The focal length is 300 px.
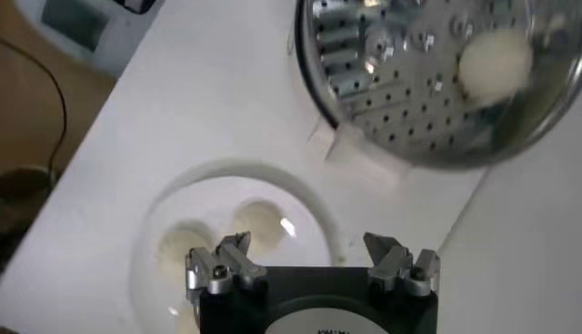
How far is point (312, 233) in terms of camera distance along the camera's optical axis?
48.1 centimetres

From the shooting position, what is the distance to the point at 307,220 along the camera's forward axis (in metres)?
0.47

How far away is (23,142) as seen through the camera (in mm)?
1070

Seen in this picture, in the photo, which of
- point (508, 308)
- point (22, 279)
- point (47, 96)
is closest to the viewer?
point (22, 279)

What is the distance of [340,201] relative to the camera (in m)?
0.50

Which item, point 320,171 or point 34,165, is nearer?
point 320,171

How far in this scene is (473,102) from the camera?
1.185 feet

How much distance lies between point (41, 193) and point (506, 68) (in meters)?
1.45

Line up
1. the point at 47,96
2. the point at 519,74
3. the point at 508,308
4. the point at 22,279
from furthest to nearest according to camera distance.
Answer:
the point at 47,96 > the point at 508,308 > the point at 22,279 > the point at 519,74

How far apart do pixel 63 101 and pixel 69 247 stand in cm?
83.7

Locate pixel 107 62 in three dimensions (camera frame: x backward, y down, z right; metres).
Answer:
(-0.917, -0.333, -0.572)

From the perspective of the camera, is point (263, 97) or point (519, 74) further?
point (263, 97)

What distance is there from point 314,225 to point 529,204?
15.52 inches

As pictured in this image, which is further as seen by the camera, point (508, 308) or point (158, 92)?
point (508, 308)

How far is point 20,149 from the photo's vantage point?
1.07 meters

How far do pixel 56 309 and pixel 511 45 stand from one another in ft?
2.29

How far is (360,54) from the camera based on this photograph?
0.34 metres

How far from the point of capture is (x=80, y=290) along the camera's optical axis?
456 mm

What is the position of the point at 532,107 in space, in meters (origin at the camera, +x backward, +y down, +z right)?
(-0.329, -0.069, 0.262)

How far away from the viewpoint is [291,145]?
0.48 m

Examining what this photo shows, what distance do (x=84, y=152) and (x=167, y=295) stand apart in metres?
0.25

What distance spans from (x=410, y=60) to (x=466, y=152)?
12.3 cm

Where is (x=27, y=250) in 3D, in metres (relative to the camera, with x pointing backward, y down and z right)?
(-0.441, 0.117, -0.393)
